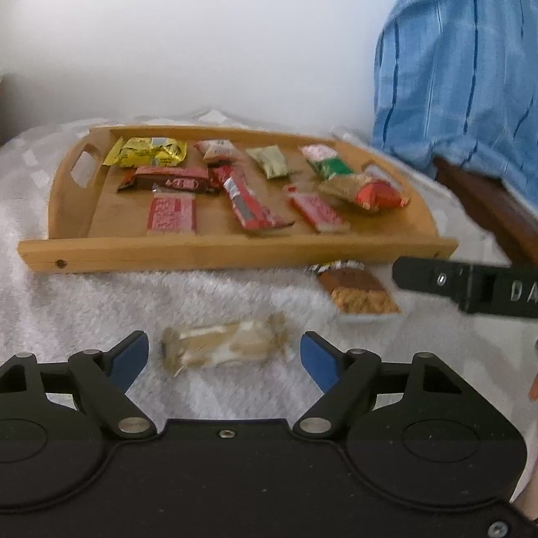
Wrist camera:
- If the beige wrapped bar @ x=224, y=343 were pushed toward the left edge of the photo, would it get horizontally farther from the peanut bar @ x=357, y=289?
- Yes.
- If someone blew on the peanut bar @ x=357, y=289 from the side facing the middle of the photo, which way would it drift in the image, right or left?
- Right.
